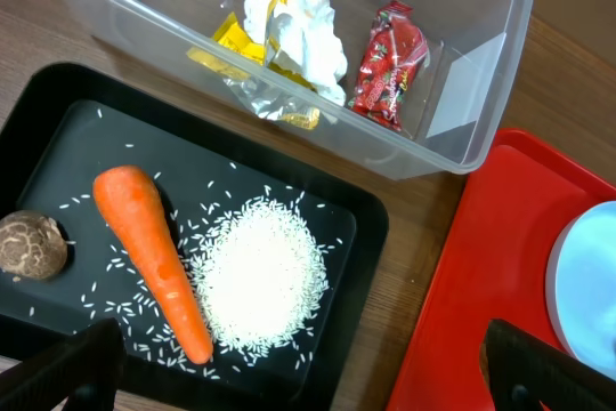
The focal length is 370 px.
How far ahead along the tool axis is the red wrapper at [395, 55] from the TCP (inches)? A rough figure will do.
11 in.
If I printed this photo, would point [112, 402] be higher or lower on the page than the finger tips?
Lower.
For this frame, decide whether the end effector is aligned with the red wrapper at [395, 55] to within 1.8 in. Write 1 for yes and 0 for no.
0
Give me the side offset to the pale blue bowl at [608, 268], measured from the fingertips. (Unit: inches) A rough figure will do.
13 in to the right.
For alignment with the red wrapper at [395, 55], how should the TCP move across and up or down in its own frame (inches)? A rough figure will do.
3 in to the right, 2 in up.
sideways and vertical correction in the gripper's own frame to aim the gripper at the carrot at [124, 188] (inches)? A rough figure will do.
5 in to the left, 1 in down.
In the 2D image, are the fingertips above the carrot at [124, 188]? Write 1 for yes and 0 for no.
0.
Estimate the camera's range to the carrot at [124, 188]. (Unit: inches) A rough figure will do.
10 in.
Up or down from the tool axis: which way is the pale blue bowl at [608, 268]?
Down.
